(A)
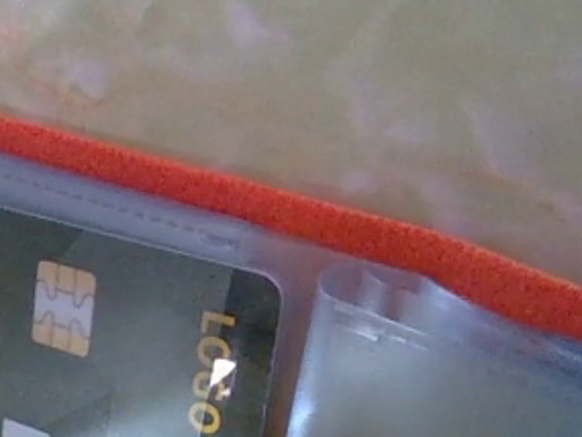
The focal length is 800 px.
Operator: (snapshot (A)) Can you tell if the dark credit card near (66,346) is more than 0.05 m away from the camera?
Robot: yes
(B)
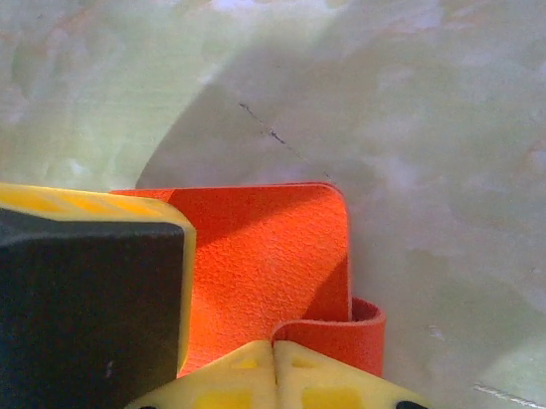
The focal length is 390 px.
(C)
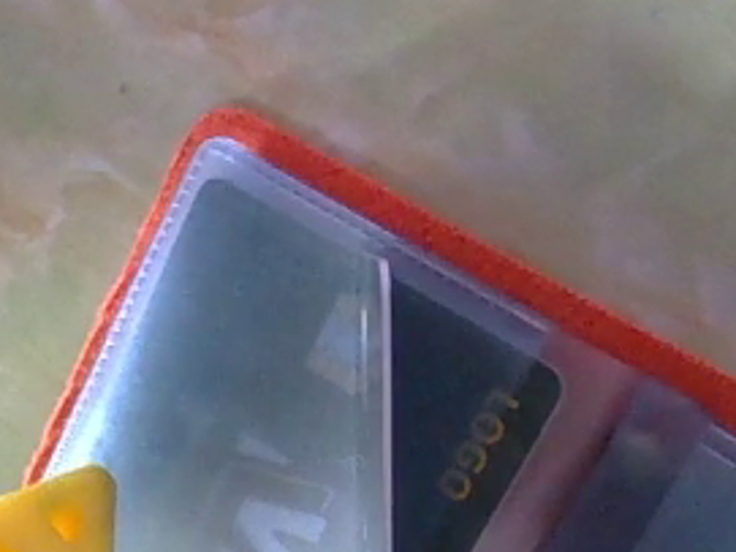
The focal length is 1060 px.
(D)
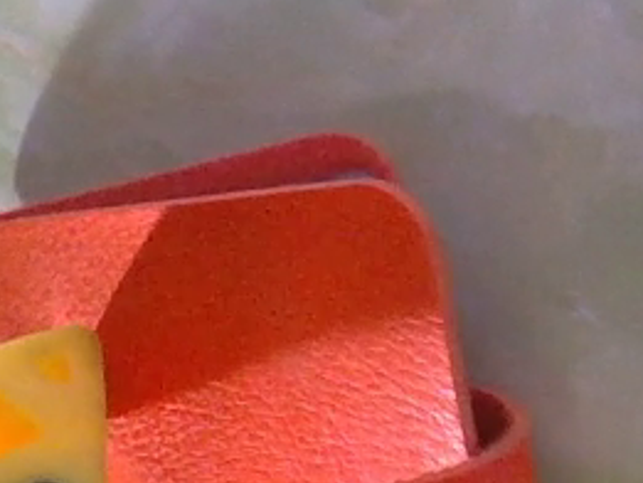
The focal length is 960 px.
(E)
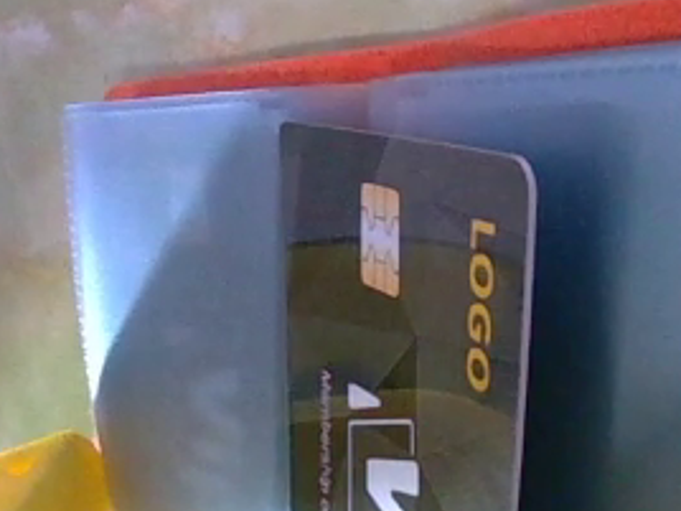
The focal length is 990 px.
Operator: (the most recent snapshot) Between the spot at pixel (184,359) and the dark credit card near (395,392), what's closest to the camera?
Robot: dark credit card near (395,392)
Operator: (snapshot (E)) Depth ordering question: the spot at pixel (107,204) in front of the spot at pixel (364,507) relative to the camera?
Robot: no
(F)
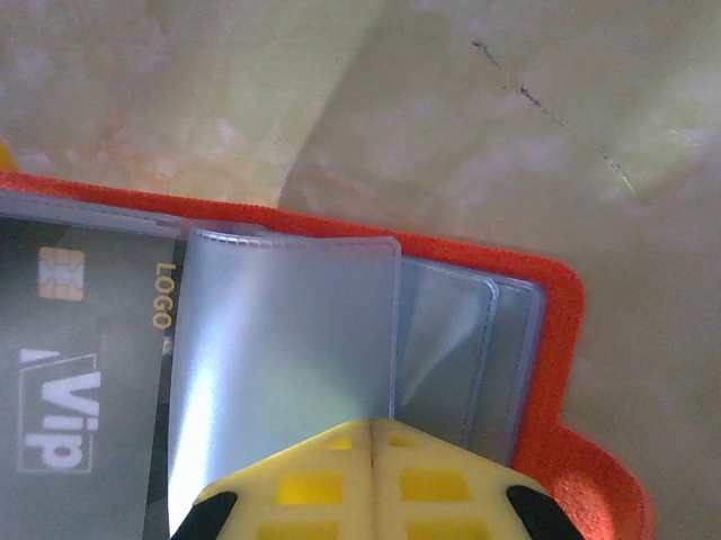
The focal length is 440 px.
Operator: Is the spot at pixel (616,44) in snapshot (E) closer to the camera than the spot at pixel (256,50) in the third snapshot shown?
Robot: yes
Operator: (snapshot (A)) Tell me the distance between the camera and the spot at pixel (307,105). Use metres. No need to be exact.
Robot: 0.09
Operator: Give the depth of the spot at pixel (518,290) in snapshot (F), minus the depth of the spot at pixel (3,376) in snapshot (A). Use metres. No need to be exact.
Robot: -0.02
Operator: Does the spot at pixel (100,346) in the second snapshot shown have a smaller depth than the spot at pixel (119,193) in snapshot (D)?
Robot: yes
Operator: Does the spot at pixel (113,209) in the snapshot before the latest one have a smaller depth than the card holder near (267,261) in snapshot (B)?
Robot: no
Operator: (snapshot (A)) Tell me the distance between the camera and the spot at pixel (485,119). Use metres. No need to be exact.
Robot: 0.08
